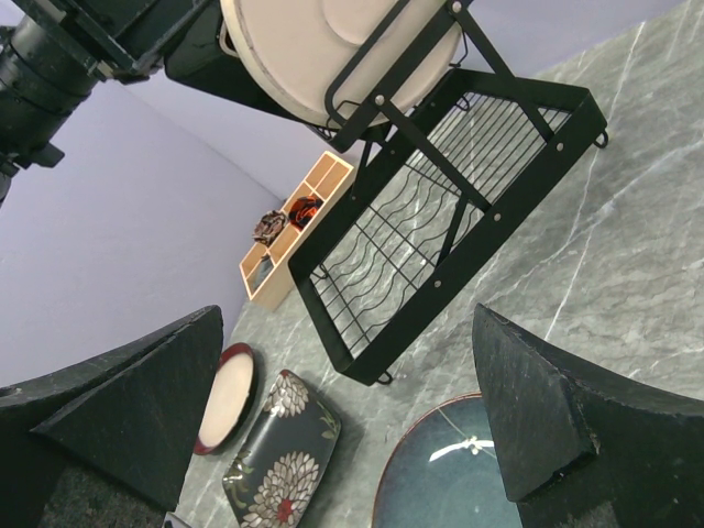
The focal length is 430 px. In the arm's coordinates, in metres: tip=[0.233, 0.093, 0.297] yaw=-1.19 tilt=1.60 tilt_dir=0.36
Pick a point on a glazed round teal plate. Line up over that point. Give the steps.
Glazed round teal plate: pixel (441, 479)
Spot straight below the gripper: (647, 486)
Error right in the picture ≈ -0.160 m
Error up in the picture ≈ 0.031 m
Picture right, in the arm's axes = (cos(yaw), sin(yaw)) = (cos(-1.19), sin(-1.19)) = (0.372, -0.928)
Picture up, in the arm's axes = (-sin(yaw), cos(yaw)) = (0.928, 0.372)
Move = error right × picture right + error up × picture up = -0.160 × (0.372, -0.928) + 0.031 × (0.928, 0.372) = (-0.031, 0.160) m
Target = tip + move = (0.233, 0.093) + (-0.031, 0.160) = (0.202, 0.253) m
Length of the move = √((-0.031)² + 0.160²) = 0.163 m
Already lined up (within 0.02 m)? 0.163 ≥ 0.02, so no
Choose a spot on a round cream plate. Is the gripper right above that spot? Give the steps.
Round cream plate: pixel (294, 44)
Spot straight below the gripper: (647, 486)
Error right in the picture ≈ -0.040 m
Error up in the picture ≈ 0.256 m
Picture right, in the arm's axes = (cos(yaw), sin(yaw)) = (cos(-1.19), sin(-1.19)) = (0.372, -0.928)
Picture up, in the arm's axes = (-sin(yaw), cos(yaw)) = (0.928, 0.372)
Move = error right × picture right + error up × picture up = -0.040 × (0.372, -0.928) + 0.256 × (0.928, 0.372) = (0.223, 0.132) m
Target = tip + move = (0.233, 0.093) + (0.223, 0.132) = (0.456, 0.225) m
Length of the move = √(0.223² + 0.132²) = 0.259 m
Lined up (within 0.02 m)? 0.259 ≥ 0.02, so no
